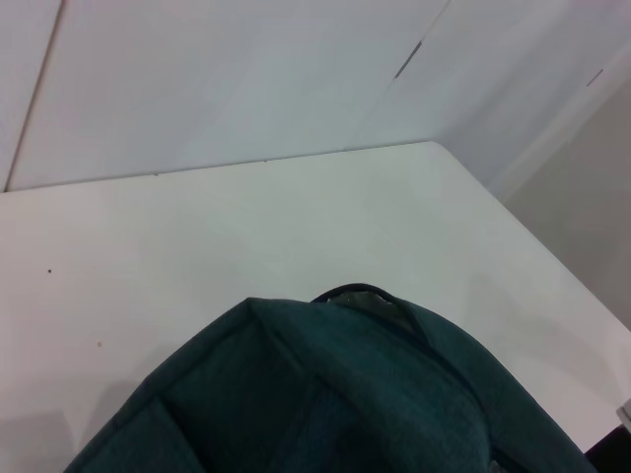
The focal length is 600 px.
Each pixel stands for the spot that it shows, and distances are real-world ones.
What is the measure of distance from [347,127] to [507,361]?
288 millimetres

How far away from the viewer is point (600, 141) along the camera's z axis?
1.35 metres

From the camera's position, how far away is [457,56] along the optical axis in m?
0.67

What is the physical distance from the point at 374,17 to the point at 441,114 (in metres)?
0.31

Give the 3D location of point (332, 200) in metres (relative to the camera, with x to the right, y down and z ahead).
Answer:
(0.024, -0.040, 0.615)

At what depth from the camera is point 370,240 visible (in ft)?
1.97

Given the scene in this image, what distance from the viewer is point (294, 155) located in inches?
24.57

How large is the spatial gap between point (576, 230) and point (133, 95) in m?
1.27

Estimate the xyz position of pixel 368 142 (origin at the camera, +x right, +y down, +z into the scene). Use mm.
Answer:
(70, -116, 717)

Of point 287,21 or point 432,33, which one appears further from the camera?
point 432,33

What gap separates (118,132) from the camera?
1.385ft

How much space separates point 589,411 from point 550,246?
939mm

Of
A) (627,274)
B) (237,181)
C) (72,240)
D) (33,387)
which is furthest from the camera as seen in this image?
(627,274)

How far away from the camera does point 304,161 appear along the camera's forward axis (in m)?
0.64

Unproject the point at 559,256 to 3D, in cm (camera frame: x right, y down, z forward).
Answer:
(60.6, 4.2, 146.7)

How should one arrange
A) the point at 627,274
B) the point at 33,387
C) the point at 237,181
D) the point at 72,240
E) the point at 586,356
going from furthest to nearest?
the point at 627,274 → the point at 586,356 → the point at 237,181 → the point at 72,240 → the point at 33,387

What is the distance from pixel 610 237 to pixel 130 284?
4.182 ft

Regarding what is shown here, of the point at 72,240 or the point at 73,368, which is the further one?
the point at 72,240

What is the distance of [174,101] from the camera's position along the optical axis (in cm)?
43.1

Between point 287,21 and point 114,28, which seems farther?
point 287,21

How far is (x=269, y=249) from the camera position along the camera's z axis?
1.664 ft

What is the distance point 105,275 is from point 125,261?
0.069ft

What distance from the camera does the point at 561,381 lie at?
1.998 feet
